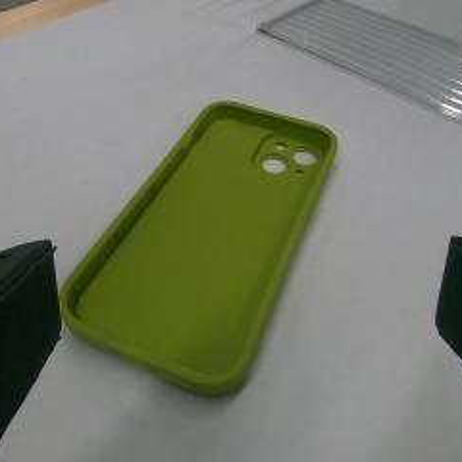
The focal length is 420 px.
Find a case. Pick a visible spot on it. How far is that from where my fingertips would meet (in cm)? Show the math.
Where the fingertips would meet: at (240, 258), depth ≈ 11.4 cm
Case: at (201, 251), depth ≈ 18.5 cm
Forward = object depth − fingertip depth = 18.5 − 11.4 = 7.1 cm
Right of the fingertips ≈ -1.1 cm
Down from the fingertips ≈ 0.1 cm
Straight-line distance = √(forward² + right² + down²) = √(7.1² + (-1.1)² + 0.1²) = 7.2 cm
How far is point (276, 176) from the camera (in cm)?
21.6
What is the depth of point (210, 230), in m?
0.193
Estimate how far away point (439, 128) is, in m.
0.243
